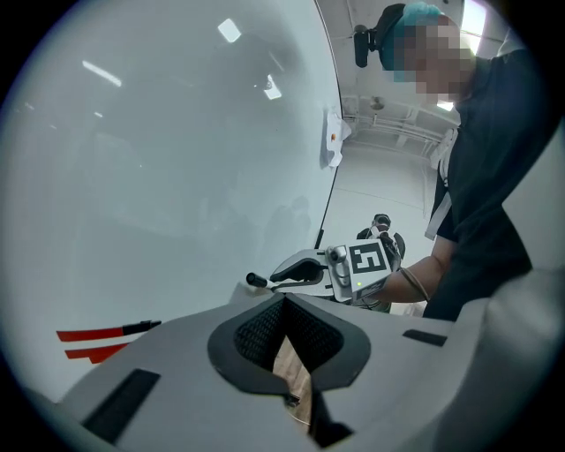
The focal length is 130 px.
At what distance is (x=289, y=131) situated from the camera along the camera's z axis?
0.192 m

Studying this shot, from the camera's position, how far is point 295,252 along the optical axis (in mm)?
388

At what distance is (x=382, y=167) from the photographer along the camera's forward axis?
73.57 inches

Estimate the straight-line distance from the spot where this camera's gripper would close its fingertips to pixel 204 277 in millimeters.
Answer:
97

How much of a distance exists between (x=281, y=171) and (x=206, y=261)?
0.169 metres

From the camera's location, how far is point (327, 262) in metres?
0.226

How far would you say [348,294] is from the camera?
17.7 cm

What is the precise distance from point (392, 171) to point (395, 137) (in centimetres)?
62.0

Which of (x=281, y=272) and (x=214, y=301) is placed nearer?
(x=214, y=301)

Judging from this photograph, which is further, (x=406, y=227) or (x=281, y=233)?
(x=406, y=227)

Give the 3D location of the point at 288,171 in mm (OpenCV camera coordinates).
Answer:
(8, -97, 227)

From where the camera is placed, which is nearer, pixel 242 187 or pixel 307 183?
pixel 242 187

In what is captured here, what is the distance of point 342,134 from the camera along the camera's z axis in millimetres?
506

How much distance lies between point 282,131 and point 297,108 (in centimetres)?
7.4

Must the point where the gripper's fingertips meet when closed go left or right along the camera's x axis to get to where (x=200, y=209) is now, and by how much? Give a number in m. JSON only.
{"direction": "left", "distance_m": 0.083}

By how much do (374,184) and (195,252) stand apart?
8.143 feet

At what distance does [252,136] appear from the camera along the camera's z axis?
135mm

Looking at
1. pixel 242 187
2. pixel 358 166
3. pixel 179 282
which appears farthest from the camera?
pixel 358 166

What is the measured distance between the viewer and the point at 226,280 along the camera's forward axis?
162 mm

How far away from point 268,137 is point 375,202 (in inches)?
88.95

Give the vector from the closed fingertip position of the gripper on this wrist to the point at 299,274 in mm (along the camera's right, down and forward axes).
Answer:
(24, 45, 147)

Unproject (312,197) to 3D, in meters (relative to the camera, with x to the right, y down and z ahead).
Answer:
(0.088, -0.087, 0.392)

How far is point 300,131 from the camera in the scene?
22.2 centimetres

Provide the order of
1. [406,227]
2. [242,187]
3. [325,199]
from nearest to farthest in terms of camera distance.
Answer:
[242,187] → [325,199] → [406,227]

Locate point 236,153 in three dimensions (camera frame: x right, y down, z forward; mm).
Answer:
(-50, -76, 124)

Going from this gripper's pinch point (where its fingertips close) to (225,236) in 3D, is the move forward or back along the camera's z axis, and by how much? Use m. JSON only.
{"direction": "forward", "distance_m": 0.035}

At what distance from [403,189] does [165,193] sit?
268.0cm
